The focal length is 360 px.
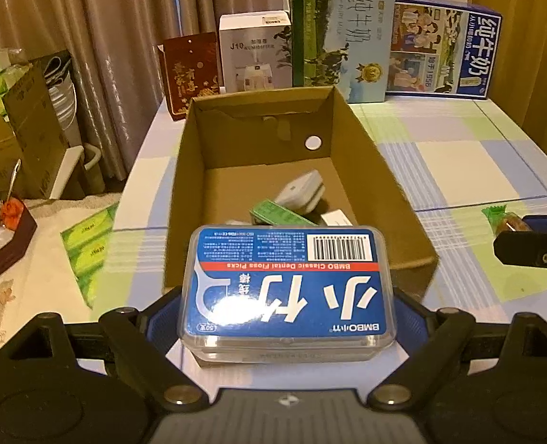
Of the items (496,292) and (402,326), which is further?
(496,292)

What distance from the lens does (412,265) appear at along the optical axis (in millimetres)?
253

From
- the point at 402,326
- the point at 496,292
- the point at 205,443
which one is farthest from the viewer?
the point at 496,292

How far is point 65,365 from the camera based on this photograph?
2.53 inches

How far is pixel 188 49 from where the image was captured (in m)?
0.605

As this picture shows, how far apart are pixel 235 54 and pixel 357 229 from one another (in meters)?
0.576

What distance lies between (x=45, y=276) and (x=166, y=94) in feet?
1.773

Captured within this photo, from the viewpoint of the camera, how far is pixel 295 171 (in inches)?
21.82

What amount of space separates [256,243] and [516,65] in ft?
3.405

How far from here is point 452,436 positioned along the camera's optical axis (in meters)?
0.046

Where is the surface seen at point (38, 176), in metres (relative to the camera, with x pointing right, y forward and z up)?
(-0.790, 1.005, 0.143)

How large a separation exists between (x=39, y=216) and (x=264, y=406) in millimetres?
1121

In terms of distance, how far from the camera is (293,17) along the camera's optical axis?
1.880ft

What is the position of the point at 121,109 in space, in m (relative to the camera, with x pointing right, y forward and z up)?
(-0.747, 1.577, 0.542)

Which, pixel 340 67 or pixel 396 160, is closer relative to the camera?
pixel 396 160

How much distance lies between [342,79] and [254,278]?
2.098 ft

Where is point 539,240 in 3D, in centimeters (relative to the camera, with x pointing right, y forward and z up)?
(13.4, 14.4, -1.1)

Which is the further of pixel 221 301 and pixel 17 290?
pixel 17 290

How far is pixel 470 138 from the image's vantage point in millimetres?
615

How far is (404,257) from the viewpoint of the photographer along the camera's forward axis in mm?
320

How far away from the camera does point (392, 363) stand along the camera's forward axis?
1.062 ft

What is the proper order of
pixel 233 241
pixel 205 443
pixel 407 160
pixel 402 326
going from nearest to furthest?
pixel 205 443 < pixel 402 326 < pixel 233 241 < pixel 407 160

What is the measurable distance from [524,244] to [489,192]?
0.415 metres
